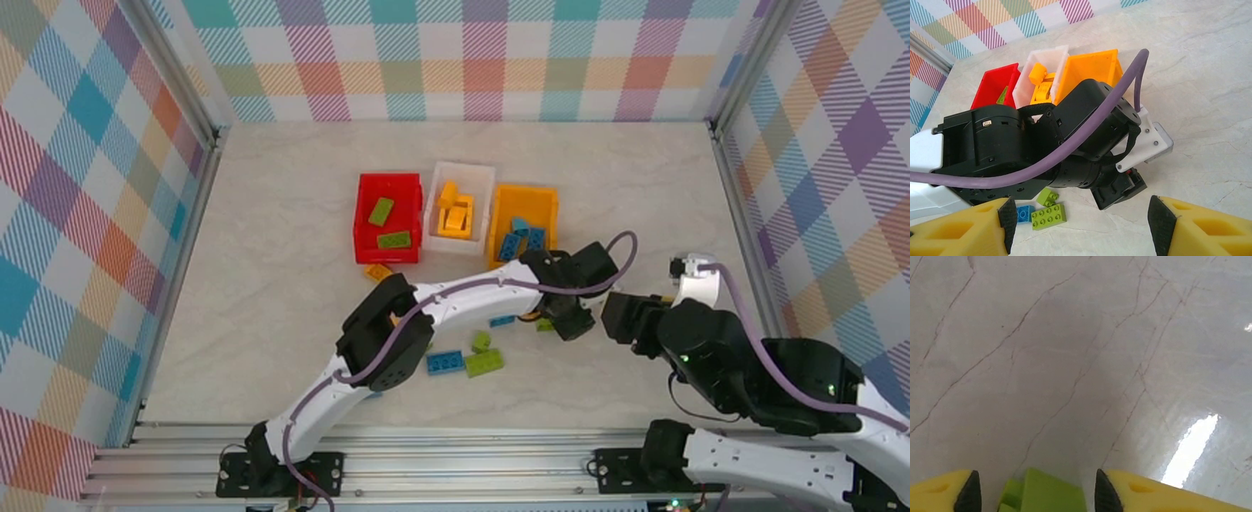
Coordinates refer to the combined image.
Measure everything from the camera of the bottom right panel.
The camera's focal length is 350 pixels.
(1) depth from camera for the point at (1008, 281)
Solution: 10.2 cm
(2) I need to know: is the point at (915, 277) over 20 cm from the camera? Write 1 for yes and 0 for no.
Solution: 0
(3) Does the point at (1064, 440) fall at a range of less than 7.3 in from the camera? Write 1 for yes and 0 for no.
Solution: 1
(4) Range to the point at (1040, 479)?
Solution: 10.5 cm
